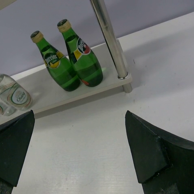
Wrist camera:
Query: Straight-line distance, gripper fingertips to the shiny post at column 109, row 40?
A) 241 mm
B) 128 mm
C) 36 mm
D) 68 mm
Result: A
